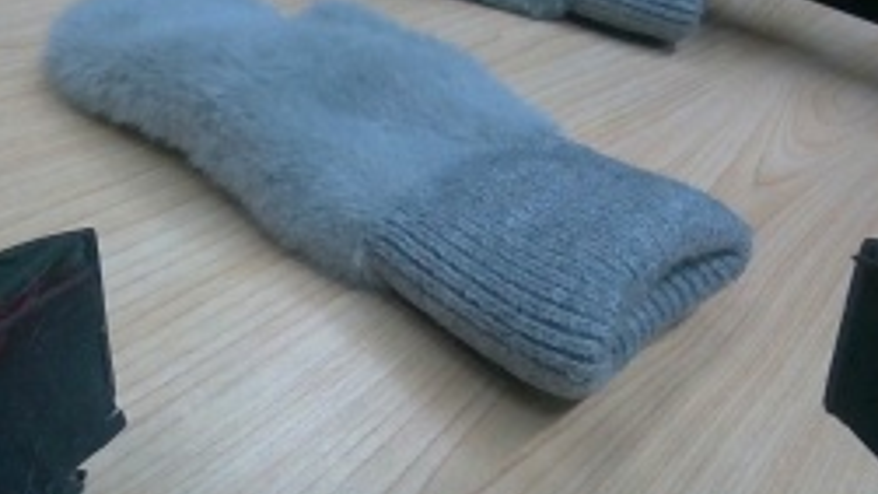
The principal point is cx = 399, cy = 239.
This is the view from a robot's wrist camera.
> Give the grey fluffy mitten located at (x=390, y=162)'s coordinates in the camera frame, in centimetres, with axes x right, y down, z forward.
(-0.2, -2.0, 20.3)
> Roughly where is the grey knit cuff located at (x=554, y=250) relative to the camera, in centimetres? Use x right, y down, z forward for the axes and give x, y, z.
(3.4, 0.3, 16.8)
